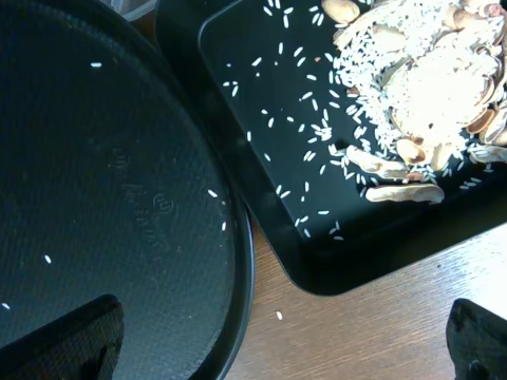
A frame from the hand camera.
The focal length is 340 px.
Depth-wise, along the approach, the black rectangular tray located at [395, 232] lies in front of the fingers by 119mm.
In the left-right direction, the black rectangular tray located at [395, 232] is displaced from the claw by 72mm to the right.
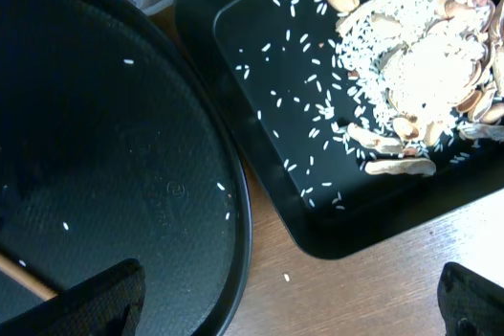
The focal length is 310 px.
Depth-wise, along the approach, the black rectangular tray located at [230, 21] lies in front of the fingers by 154mm.
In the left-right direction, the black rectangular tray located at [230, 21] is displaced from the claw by 41mm to the left.
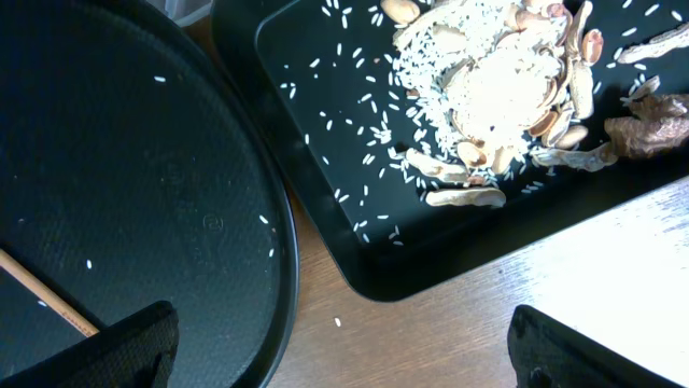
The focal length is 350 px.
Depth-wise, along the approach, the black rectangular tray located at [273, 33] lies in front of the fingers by 154mm.
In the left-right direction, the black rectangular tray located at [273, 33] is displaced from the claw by 41mm to the left.
